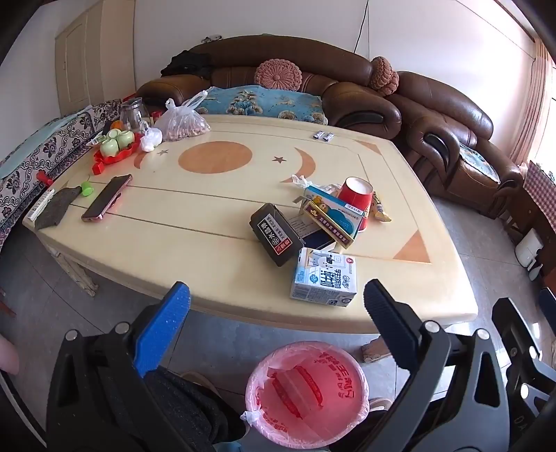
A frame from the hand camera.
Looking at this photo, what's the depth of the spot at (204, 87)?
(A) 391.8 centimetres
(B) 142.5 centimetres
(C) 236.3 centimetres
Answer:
(B)
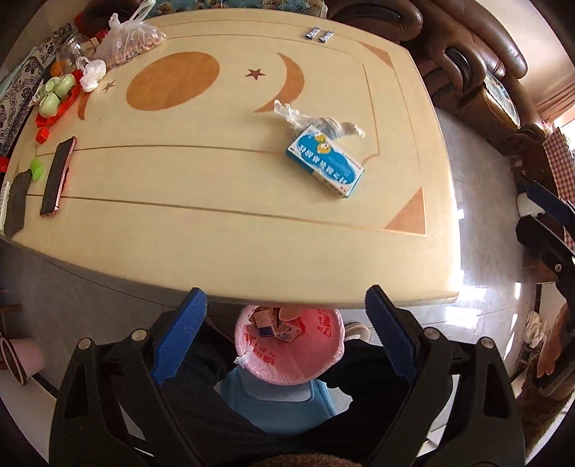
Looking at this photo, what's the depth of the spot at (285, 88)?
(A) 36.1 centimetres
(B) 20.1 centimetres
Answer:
(A)
